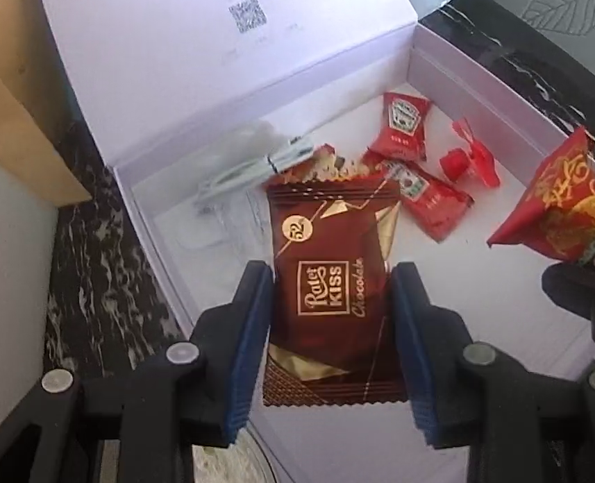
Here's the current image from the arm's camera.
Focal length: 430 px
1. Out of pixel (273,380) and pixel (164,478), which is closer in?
pixel (164,478)
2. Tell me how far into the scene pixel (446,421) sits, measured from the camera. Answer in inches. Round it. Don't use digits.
three inches
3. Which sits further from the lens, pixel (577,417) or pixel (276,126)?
pixel (276,126)
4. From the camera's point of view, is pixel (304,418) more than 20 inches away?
no
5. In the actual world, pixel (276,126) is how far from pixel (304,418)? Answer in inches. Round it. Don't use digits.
seven inches
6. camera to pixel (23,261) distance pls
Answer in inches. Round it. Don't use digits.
nine inches
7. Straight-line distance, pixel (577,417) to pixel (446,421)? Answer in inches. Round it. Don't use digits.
one inch
